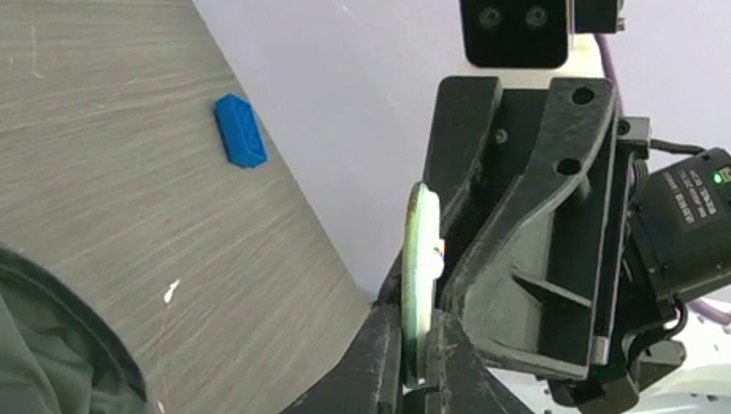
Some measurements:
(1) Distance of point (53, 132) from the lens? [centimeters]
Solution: Looks like 46.3 cm.
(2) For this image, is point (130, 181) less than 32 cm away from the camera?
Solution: No
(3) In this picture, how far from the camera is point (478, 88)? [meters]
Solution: 0.243 m from the camera.
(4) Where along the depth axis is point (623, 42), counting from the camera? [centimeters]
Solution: About 66.4 cm from the camera.
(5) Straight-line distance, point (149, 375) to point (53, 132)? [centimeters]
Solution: It comes to 16.9 cm.
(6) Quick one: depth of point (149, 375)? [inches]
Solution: I'd estimate 17.1 in.
